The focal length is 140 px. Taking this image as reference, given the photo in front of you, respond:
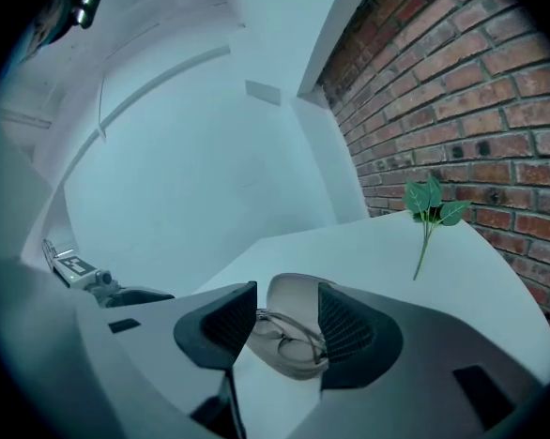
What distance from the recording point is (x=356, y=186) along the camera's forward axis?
691 millimetres

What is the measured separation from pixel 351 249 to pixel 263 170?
2.017ft

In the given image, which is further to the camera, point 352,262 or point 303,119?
point 303,119

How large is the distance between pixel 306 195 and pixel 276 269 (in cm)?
51.5

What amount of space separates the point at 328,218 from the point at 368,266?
1.848 ft

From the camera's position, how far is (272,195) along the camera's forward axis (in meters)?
0.792

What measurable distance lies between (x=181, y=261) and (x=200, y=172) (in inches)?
22.75

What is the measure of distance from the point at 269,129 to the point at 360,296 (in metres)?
0.868

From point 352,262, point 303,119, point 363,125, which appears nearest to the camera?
point 352,262

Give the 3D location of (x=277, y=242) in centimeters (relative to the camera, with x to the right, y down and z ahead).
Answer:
(1.0, 10.6, 64.4)

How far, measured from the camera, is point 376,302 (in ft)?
0.208

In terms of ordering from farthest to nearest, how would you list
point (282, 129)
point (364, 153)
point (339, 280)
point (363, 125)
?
point (282, 129) → point (364, 153) → point (363, 125) → point (339, 280)

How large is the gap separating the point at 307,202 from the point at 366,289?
0.643 metres

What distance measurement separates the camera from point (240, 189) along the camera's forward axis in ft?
2.543

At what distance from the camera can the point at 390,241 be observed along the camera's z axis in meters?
0.283

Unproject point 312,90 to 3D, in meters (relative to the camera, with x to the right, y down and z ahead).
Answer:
(0.193, -0.695, 0.578)

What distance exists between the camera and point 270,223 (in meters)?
0.817

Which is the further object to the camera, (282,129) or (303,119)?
(282,129)

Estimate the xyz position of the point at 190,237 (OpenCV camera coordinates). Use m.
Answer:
(-0.521, 0.116, 0.803)

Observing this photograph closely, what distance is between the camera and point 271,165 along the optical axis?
76.4 centimetres

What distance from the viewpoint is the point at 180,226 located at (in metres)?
0.789

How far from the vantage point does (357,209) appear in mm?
719

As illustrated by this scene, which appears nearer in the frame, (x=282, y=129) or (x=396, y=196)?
(x=396, y=196)
